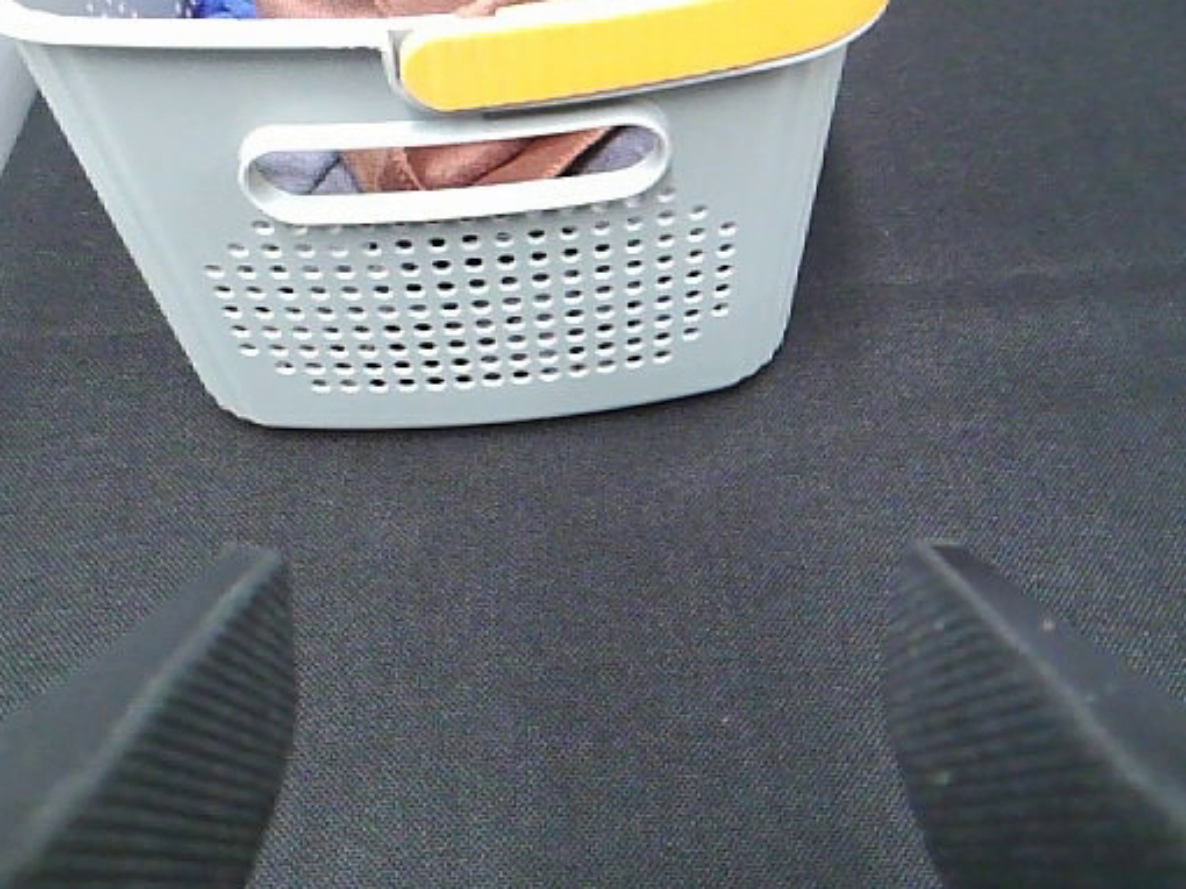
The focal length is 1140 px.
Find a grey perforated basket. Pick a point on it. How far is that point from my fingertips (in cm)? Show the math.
Where the fingertips would meet: at (585, 627), depth ≈ 12.1 cm
Grey perforated basket: at (633, 285), depth ≈ 38.2 cm
Ahead = object depth − fingertip depth = 38.2 − 12.1 = 26.1 cm
Right of the fingertips ≈ 1.6 cm
Down from the fingertips ≈ -4.5 cm
Distance = √(ahead² + right² + down²) = √(26.1² + 1.6² + (-4.5)²) = 26.5 cm
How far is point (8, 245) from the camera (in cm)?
51.6
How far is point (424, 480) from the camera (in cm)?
42.6
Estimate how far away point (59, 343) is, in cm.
47.6
